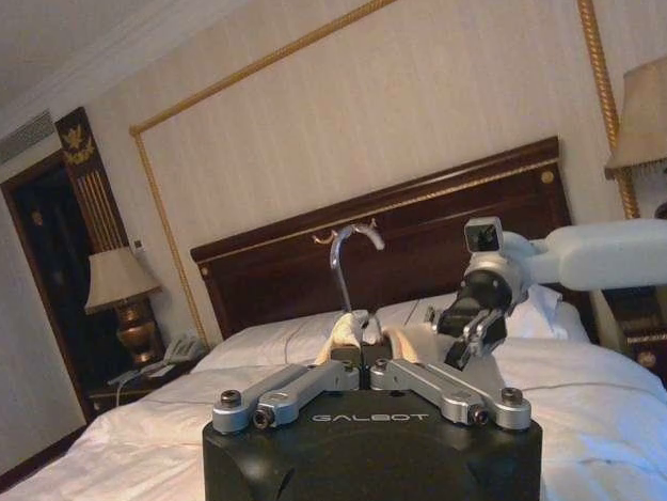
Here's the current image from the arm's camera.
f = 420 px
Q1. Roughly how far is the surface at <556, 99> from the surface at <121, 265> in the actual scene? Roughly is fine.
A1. 239 cm

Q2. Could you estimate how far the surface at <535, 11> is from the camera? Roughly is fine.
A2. 163 cm

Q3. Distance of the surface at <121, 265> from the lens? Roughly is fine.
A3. 249 cm

